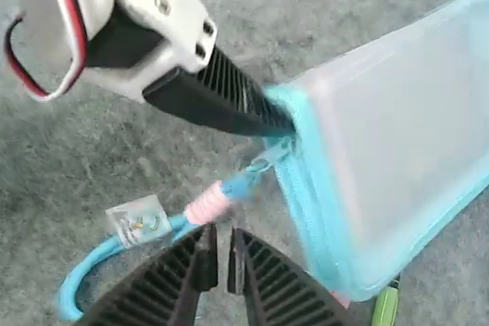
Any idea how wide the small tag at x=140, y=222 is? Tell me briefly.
Maybe 3.0cm.
